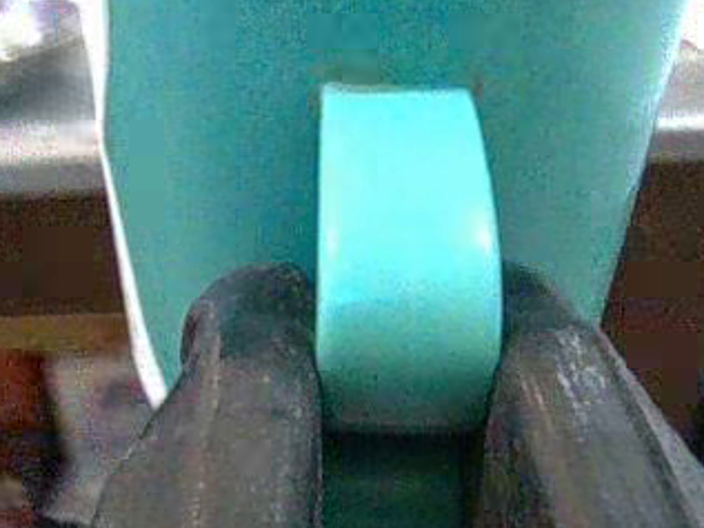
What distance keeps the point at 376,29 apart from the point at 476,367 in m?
0.031

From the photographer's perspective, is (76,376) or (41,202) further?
(76,376)

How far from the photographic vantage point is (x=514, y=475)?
6.8cm

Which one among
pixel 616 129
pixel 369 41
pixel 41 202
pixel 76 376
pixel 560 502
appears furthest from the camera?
pixel 76 376

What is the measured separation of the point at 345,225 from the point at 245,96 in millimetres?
23

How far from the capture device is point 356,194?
2.95 inches

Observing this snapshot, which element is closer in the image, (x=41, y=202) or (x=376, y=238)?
(x=376, y=238)

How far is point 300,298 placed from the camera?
0.278ft

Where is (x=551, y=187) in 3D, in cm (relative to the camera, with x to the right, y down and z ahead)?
(2.2, -0.8, 10.0)

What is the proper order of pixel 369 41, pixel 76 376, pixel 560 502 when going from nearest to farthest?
pixel 560 502
pixel 369 41
pixel 76 376

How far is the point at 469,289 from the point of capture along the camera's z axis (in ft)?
0.235

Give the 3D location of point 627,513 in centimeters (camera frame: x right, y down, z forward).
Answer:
(1.8, 1.7, 6.1)

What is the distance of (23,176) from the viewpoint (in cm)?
37.1

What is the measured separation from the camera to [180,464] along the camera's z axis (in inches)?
2.46

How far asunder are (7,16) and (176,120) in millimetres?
440

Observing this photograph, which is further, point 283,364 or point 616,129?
point 616,129

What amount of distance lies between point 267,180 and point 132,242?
3.4cm

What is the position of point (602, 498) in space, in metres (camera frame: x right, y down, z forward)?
(0.017, 0.016, 0.061)

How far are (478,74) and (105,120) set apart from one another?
50 mm

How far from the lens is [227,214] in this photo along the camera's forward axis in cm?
10.0

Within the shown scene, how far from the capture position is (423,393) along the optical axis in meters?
0.073

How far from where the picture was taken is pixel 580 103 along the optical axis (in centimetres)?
9.5
